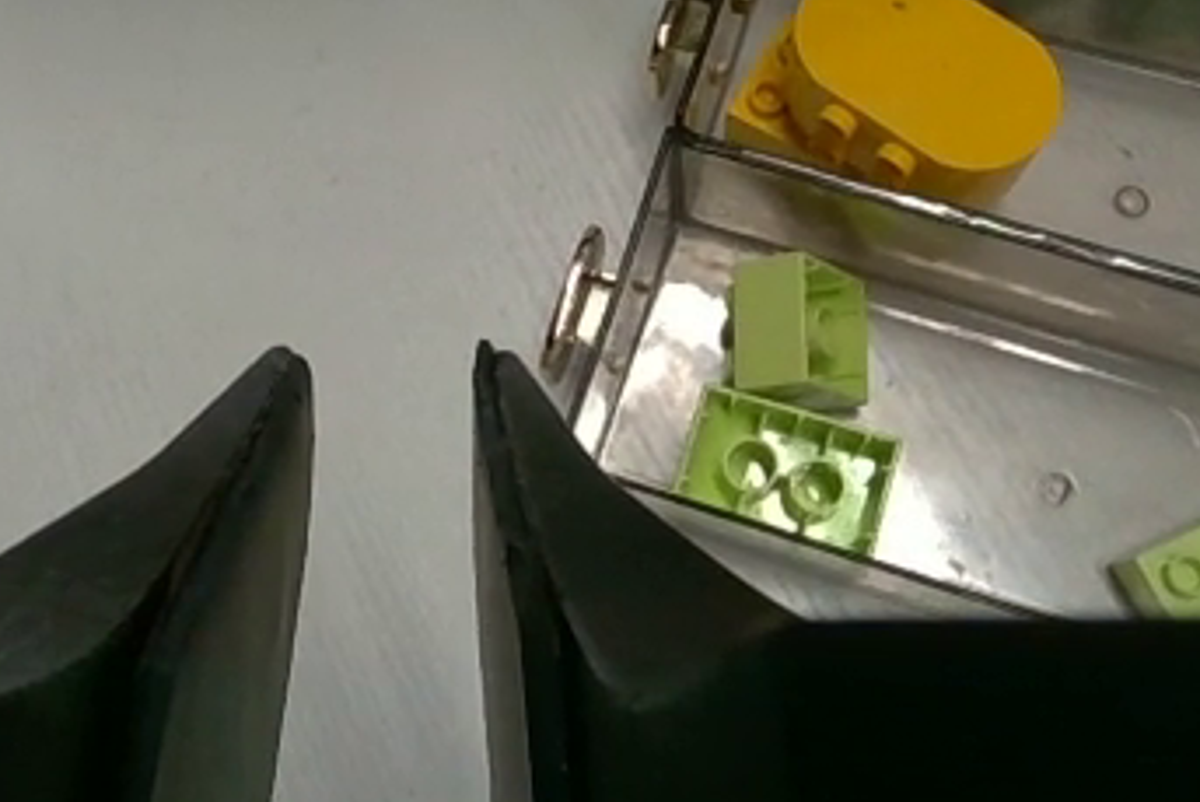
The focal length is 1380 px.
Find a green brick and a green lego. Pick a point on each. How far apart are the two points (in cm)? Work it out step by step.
Green brick: pixel (809, 474), depth: about 33.0 cm
Green lego: pixel (792, 306), depth: about 32.1 cm
Difference in the image plane: about 4.1 cm
Depth difference = 33.0 - 32.1 = 0.9 cm
Straight-line distance = sqrt(difference in the image plane^2 + depth difference^2) = sqrt(4.1^2 + 0.9^2) = 4.2 cm
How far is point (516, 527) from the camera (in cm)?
9.8
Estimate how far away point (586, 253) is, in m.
0.326
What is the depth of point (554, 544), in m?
0.091
